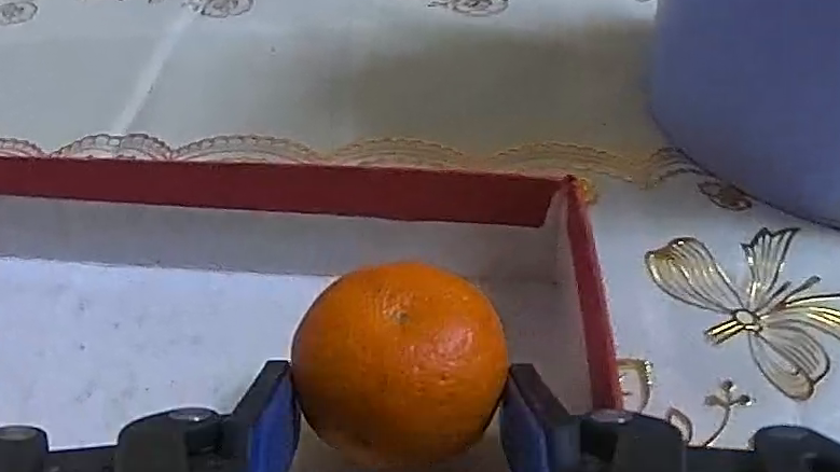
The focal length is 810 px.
From the image, the width of the orange fruit @ (399, 359) is estimated at 1.4 inches.
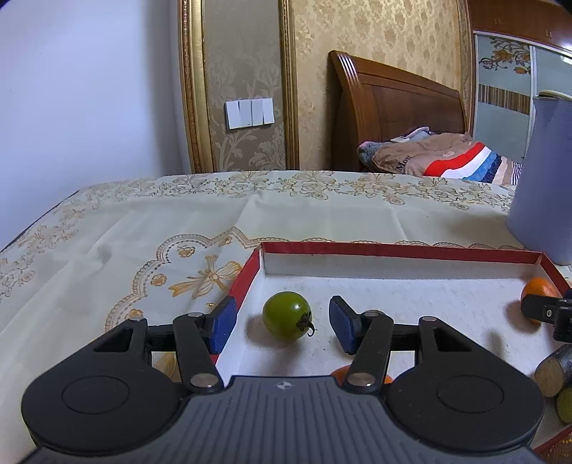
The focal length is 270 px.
From the image, the width of the green tomato @ (286, 314) is estimated at 1.3 inches.
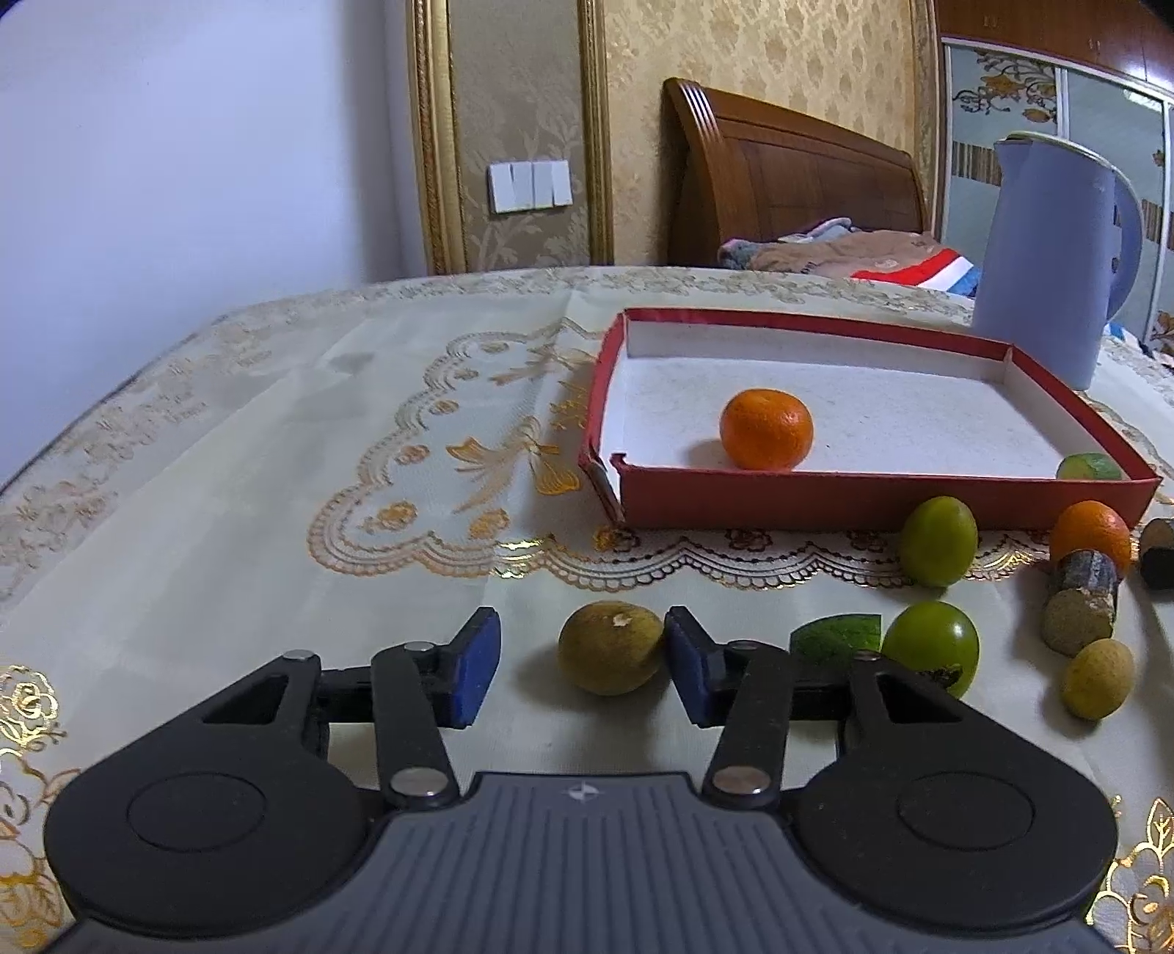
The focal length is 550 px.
From the image, the width of the dull yellow-green citrus fruit @ (609, 643) is estimated at 1.1 inches.
